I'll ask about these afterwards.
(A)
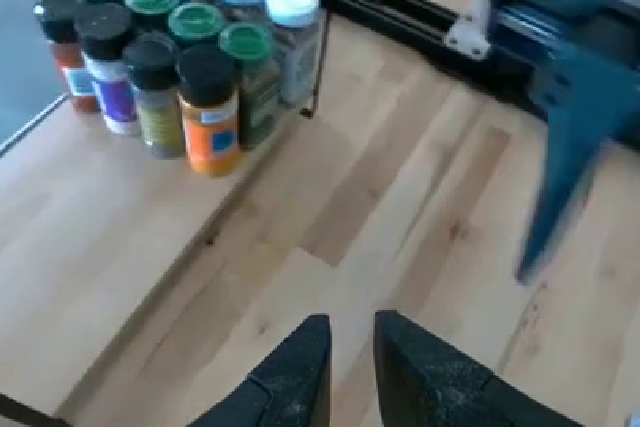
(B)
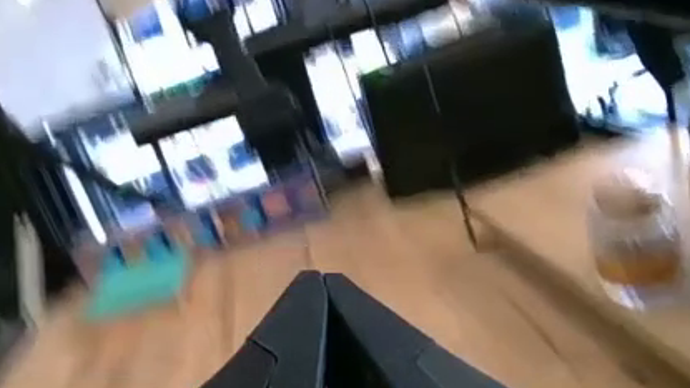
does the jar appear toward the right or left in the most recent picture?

Right.

